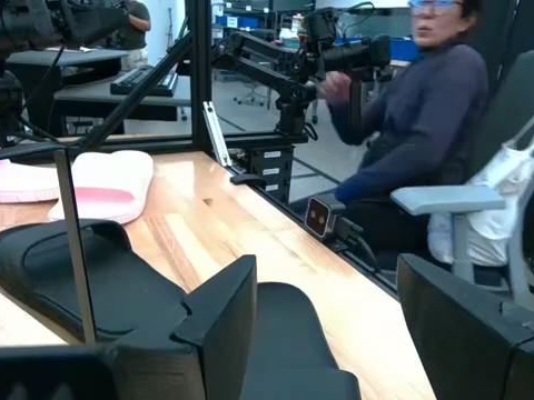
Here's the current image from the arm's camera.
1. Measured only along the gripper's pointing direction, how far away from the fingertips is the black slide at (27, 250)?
7.3 in
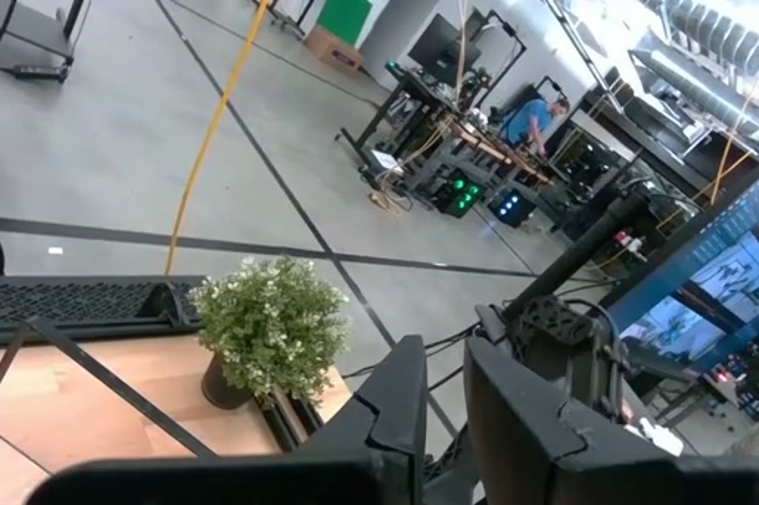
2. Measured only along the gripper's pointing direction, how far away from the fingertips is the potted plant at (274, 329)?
14.3 in
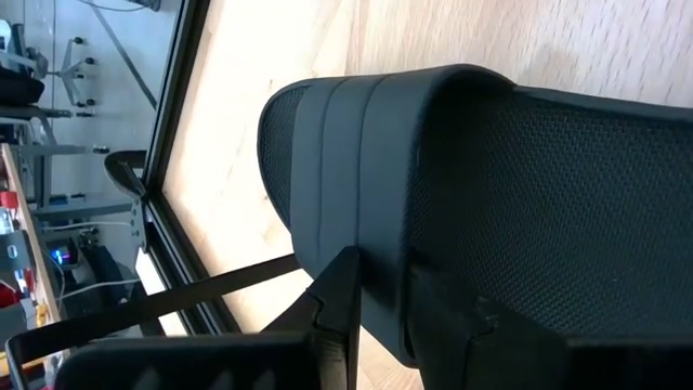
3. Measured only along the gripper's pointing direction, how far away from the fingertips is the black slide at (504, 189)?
1.1 in
